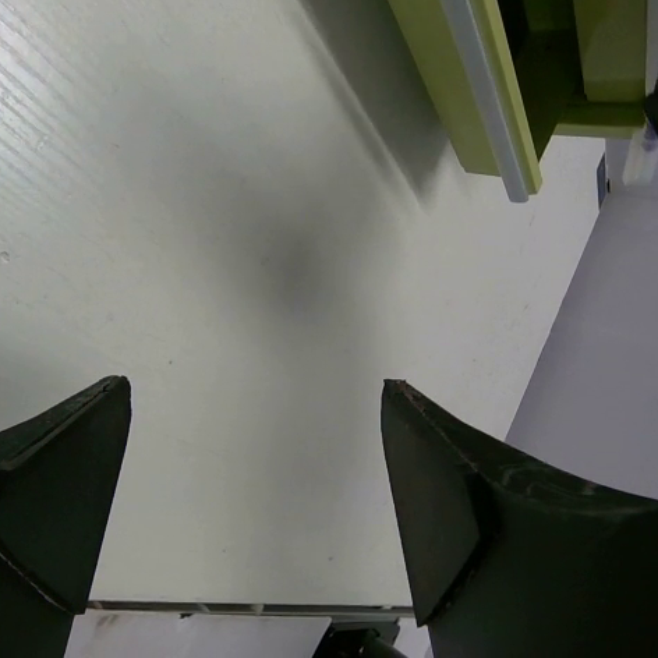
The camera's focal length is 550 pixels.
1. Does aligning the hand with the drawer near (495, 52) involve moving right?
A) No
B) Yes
B
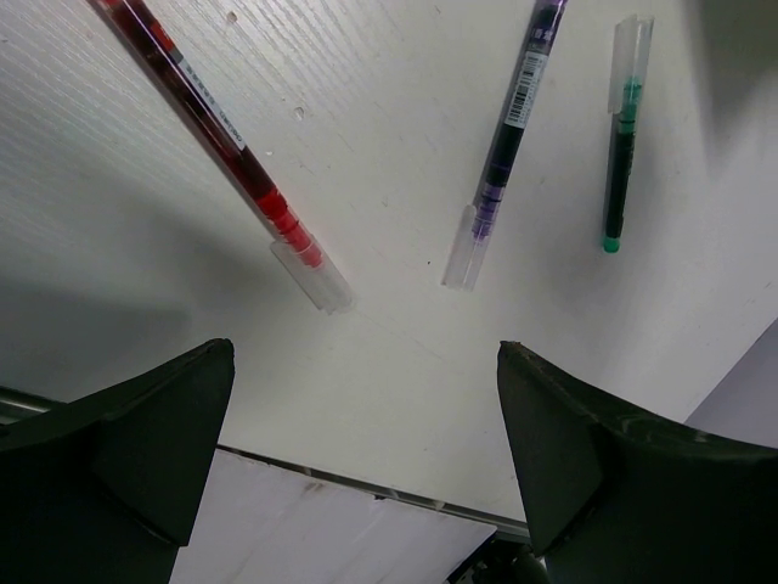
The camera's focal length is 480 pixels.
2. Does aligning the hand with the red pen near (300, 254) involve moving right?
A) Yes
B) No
B
